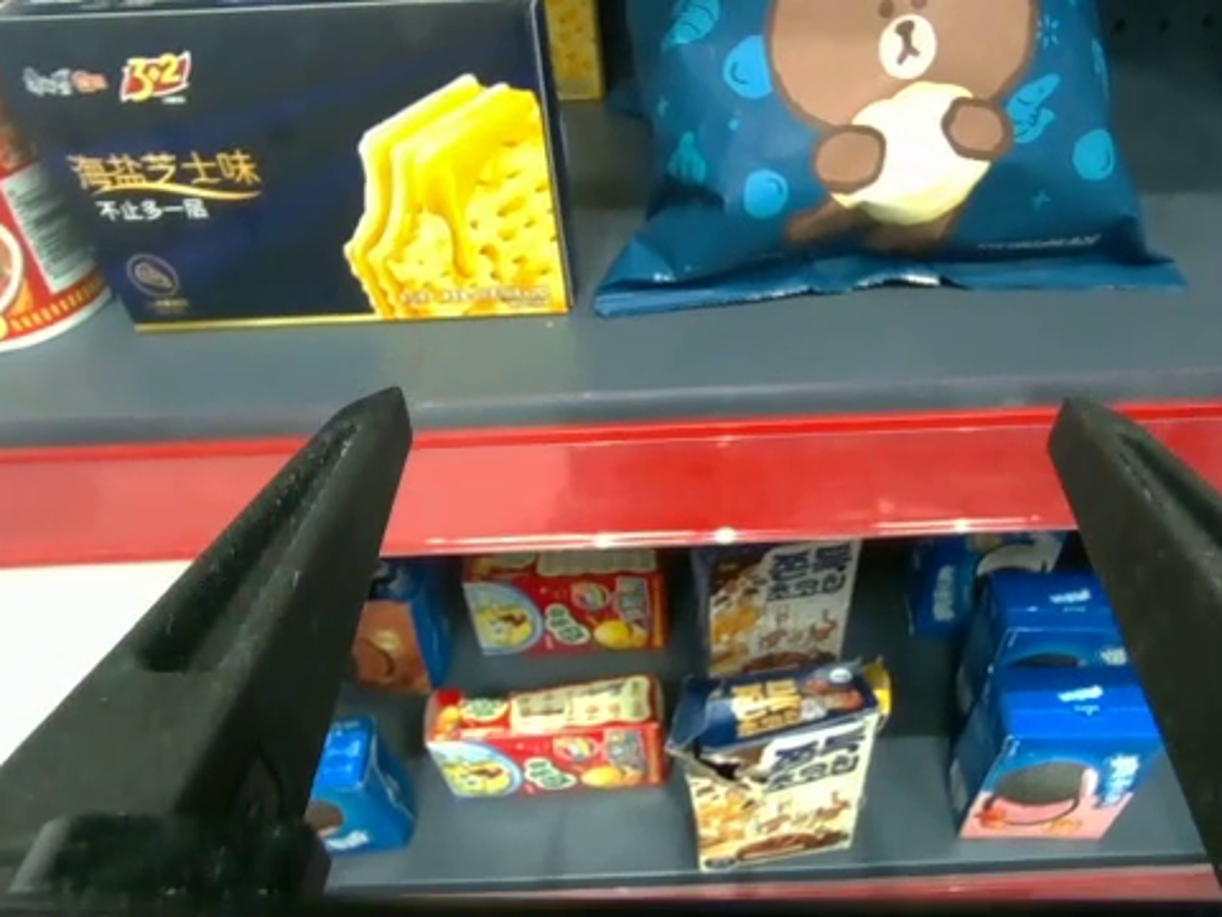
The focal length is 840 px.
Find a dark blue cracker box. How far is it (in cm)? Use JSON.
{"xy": [271, 154], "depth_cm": 26.1}
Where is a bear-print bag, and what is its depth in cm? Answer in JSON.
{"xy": [882, 131], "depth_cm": 26.6}
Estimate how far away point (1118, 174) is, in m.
0.284
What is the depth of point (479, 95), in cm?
24.7
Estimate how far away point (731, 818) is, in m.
0.512
